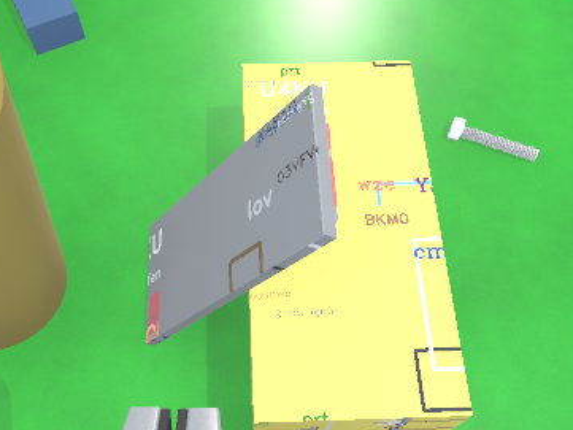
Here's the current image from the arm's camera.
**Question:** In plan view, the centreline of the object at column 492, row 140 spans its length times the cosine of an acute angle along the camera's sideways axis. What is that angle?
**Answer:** roughly 22 deg

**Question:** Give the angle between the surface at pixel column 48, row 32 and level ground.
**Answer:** roughly 90 deg

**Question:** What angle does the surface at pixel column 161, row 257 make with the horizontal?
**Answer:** roughly 55 deg

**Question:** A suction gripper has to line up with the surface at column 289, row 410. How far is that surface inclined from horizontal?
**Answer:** roughly 0 deg

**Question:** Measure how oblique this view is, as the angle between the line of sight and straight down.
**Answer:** roughly 29 deg

